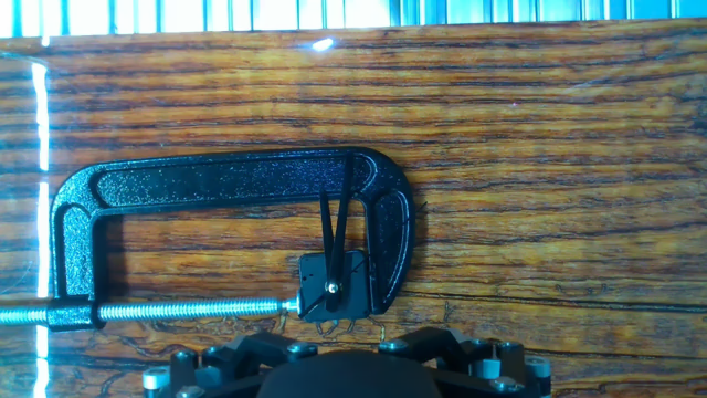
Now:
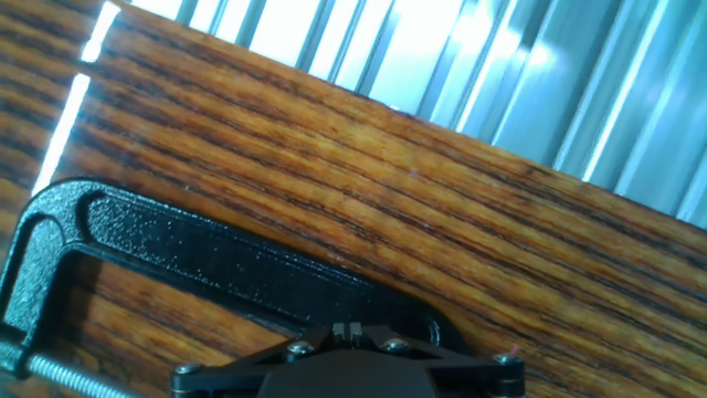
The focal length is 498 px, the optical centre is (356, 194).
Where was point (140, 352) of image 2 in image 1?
[177, 277]
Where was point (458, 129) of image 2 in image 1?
[329, 27]
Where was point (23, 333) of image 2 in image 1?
[86, 295]
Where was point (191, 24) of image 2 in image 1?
[118, 33]
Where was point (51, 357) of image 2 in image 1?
[113, 303]
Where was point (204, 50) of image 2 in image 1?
[135, 45]
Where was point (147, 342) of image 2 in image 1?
[179, 267]
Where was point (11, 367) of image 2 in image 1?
[88, 321]
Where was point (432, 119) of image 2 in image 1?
[309, 28]
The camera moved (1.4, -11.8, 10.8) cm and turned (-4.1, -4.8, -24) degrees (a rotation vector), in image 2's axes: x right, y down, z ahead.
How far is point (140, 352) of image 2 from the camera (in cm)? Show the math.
Match in image 1: (177, 277)
Lens distortion: small
Without the rotation = (177, 277) rotated by (4.1, 4.8, 24) degrees = (212, 171)
Disparity in y = 171 - 352 = -181 px
Pixels from centre = 171 - 194 = -23 px
Depth = (focal length * move down - pixels from centre * move ahead) / disparity = (498 * (-11.8) - (-23) * 10.8) / (-181) = (-5876.4 - (-248.4)) / (-181) = -5628 / (-181) = 31.1 cm
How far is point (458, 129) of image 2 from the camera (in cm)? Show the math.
Match in image 1: (329, 27)
Lens distortion: small
Without the rotation = (329, 27) rotated by (4.1, 4.8, 24) degrees = (449, -1)
Disparity in y = -1 - 129 = -130 px
Pixels from centre = -1 - 194 = -195 px
Depth = (focal length * move down - pixels from centre * move ahead) / disparity = (498 * (-11.8) - (-195) * 10.8) / (-130) = (-5876.4 - (-2106)) / (-130) = -3770.4 / (-130) = 29.0 cm
